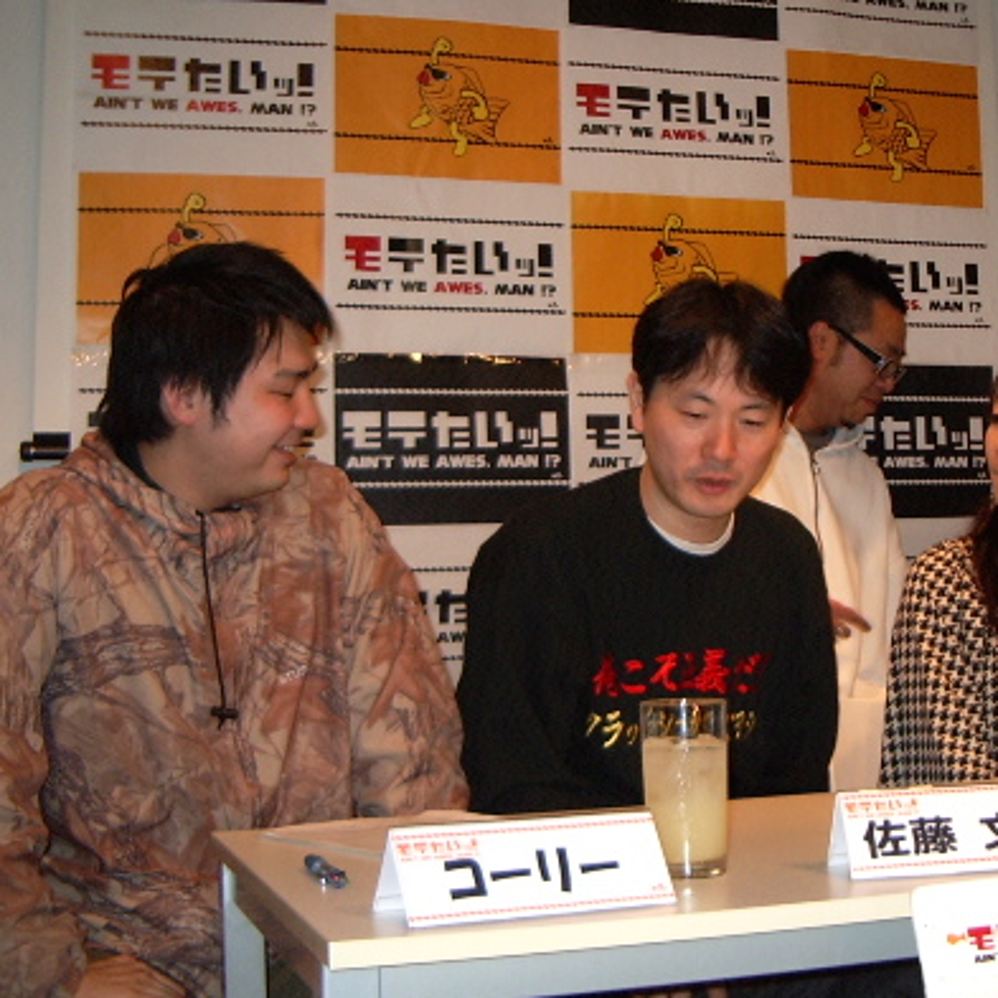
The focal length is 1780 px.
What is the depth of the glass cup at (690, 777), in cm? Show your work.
Edges: (684, 697), (684, 878)
True size: about 15.1 cm
Size in the image = 878 - 697 = 181 px
Distance = focal length * true size / size in the image = 1780 * 15.1 / 181 = 148.5 cm
